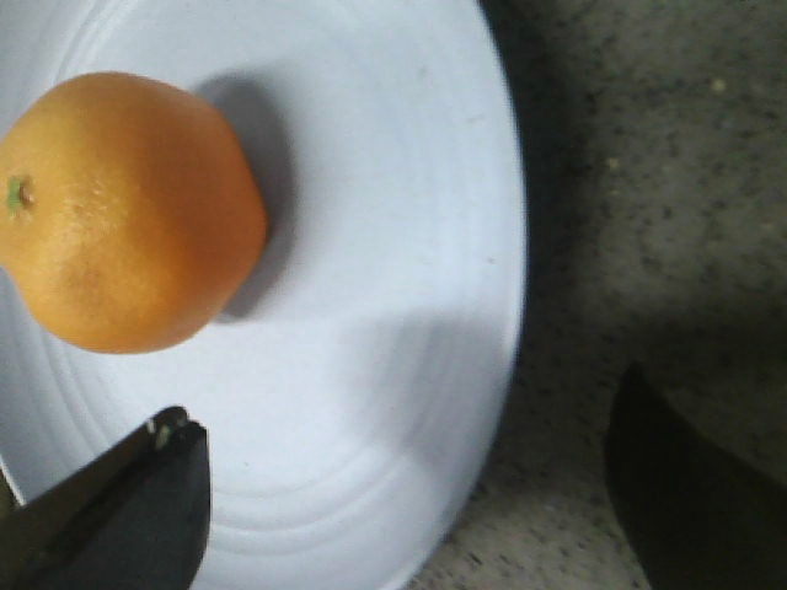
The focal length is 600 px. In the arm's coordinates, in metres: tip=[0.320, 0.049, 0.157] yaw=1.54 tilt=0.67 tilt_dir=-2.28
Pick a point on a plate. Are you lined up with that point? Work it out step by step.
Plate: at (346, 386)
Where the gripper would land, going straight down: (451, 428)
Offset right in the picture ≈ -0.045 m
Offset up in the picture ≈ 0.005 m
Picture right, in the arm's axes = (cos(yaw), sin(yaw)) = (cos(1.54), sin(1.54)) = (0.031, 1.000)
Picture up, in the arm's axes = (-sin(yaw), cos(yaw)) = (-1.000, 0.031)
Move = offset right × picture right + offset up × picture up = -0.045 × (0.031, 1.000) + 0.005 × (-1.000, 0.031) = (-0.006, -0.045) m
Goal = tip + move = (0.320, 0.049) + (-0.006, -0.045) = (0.314, 0.004) m
Distance to move = √((-0.006)² + (-0.045)²) = 0.045 m
Lined up (within 0.02 m)? 0.045 ≥ 0.02, so no
